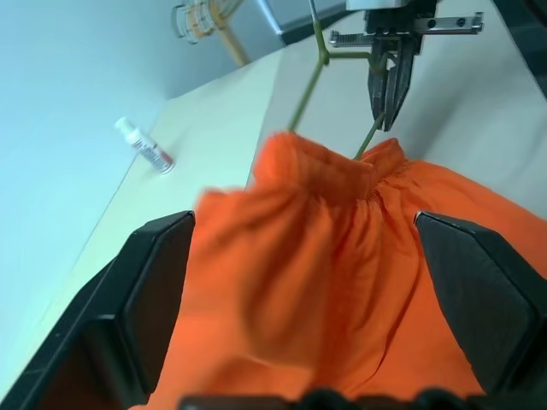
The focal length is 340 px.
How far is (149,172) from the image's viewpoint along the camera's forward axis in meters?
0.758

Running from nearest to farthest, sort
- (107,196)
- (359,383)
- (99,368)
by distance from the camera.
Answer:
(99,368) < (359,383) < (107,196)

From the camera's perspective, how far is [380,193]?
1.112ft

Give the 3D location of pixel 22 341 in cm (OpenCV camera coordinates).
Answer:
(-44.1, 24.2, 59.2)

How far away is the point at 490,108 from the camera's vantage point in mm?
375

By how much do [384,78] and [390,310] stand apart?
21.3 cm

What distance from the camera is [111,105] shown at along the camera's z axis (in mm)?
835

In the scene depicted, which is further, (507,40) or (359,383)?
(507,40)

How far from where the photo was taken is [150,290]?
0.228 ft

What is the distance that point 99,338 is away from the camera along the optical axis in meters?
0.060

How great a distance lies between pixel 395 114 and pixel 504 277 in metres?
0.296

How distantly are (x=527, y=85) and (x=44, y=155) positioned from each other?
0.807 metres

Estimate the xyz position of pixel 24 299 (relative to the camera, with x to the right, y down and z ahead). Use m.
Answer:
(-0.448, 0.172, 0.607)

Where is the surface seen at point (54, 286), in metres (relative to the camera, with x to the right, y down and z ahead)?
(-0.422, 0.160, 0.651)

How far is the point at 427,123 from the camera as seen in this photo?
412 mm

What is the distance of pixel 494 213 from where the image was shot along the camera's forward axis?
0.280 m

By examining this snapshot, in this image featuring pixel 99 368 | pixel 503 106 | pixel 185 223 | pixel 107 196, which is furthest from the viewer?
pixel 107 196

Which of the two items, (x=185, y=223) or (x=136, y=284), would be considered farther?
(x=185, y=223)

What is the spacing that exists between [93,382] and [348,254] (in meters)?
0.250

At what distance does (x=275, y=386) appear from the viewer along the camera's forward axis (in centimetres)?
20.9

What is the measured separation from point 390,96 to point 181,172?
46.3 centimetres

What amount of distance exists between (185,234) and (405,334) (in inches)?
9.01

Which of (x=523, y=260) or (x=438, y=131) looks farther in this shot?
(x=438, y=131)
